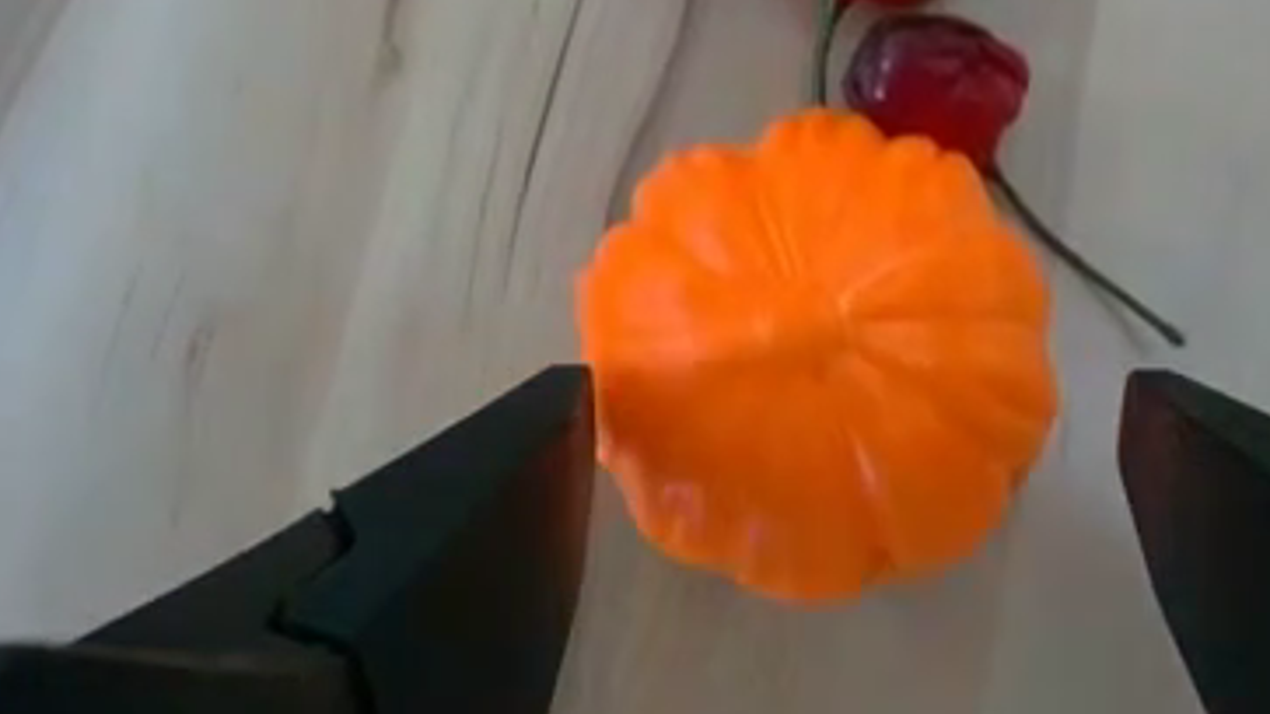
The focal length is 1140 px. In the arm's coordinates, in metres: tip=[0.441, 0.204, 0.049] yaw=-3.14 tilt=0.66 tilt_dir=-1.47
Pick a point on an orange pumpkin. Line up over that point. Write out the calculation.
Orange pumpkin: pixel (813, 306)
Spot straight below the gripper: (863, 415)
Offset right in the image ≈ -0.004 m
Offset up in the image ≈ 0.010 m
Image right, in the arm's axes = (cos(yaw), sin(yaw)) = (cos(-3.14), sin(-3.14)) = (-1.000, -0.002)
Image up, in the arm's axes = (-sin(yaw), cos(yaw)) = (0.002, -1.000)
Move = offset right * image right + offset up * image up = -0.004 * (-1.000, -0.002) + 0.010 * (0.002, -1.000) = (0.004, -0.010) m
Goal = tip + move = (0.441, 0.204) + (0.004, -0.010) = (0.445, 0.194) m
Length of the move = sqrt(0.004^2 + (-0.010)^2) = 0.011 m
Lined up already (within 0.02 m)? 0.011 < 0.02, so yes
